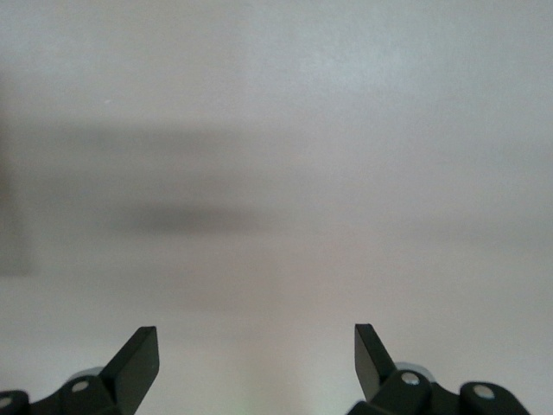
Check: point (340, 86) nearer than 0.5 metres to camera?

yes

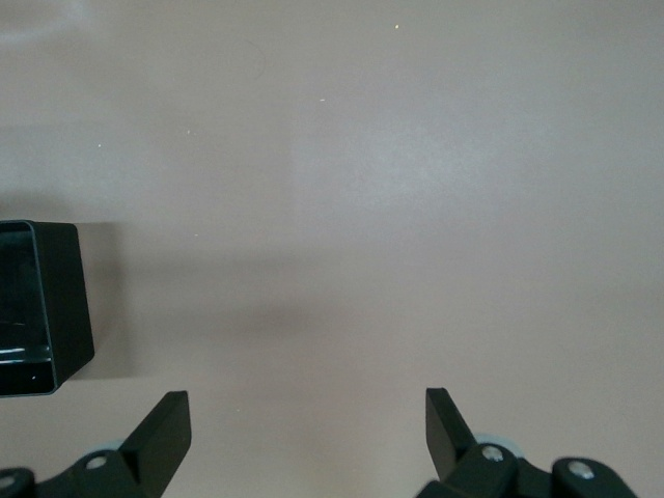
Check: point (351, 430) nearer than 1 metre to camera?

yes

